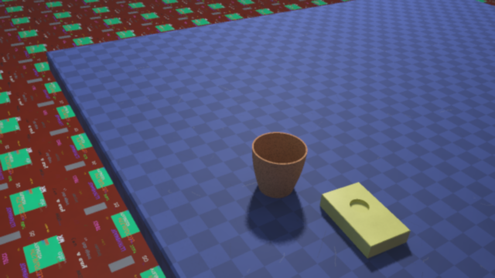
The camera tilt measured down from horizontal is 34 deg.
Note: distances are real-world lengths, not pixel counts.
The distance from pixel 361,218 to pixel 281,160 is 9 cm.
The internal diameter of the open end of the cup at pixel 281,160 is 5 cm.
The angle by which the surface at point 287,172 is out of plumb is 6 deg.
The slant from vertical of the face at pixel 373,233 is 90 deg.
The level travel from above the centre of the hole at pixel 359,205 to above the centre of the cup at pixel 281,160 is 8 cm.
